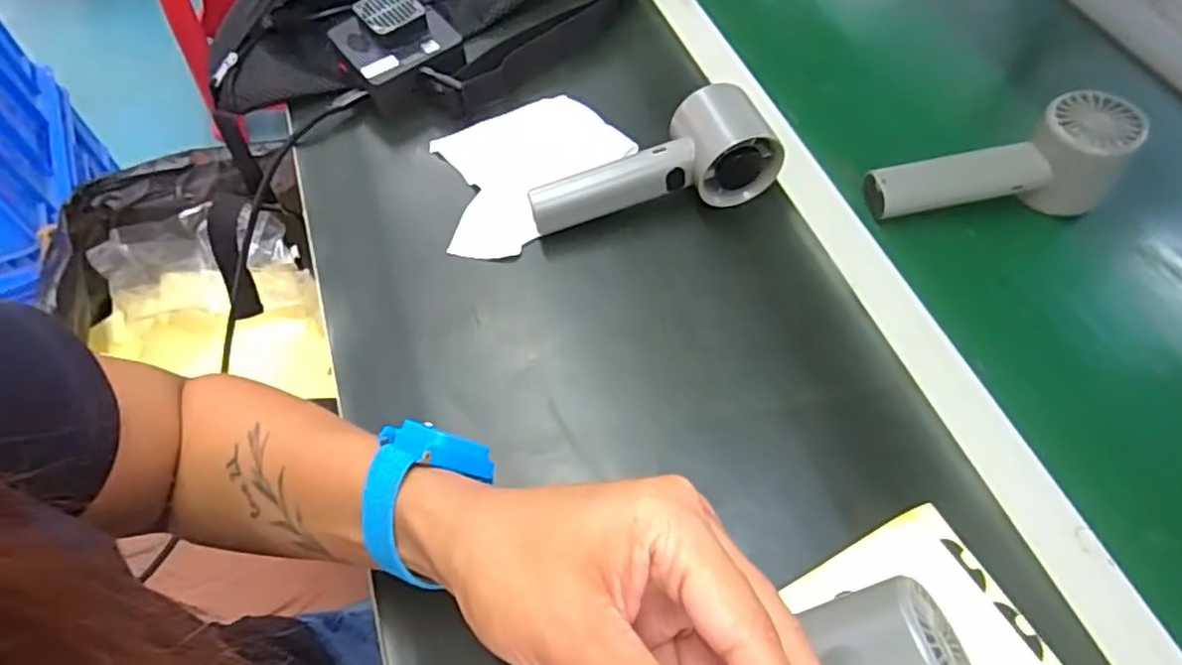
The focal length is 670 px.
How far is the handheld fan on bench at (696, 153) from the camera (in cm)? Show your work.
Endpoints: (543, 236), (755, 106)
Physical span ≈ 15.9 cm
Span in pixels = √((755 - 543)² + (236 - 106)²) = 249 px
Depth = focal length · physical span / span in pixels = 670 · 15.9 / 249 = 42.8 cm
